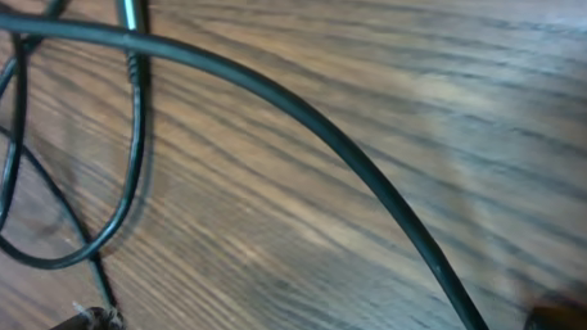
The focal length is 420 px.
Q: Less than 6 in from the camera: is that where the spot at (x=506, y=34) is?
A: Yes.
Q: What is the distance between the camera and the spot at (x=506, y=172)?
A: 9.3 cm.
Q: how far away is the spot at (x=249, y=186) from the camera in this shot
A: 14.0 cm.
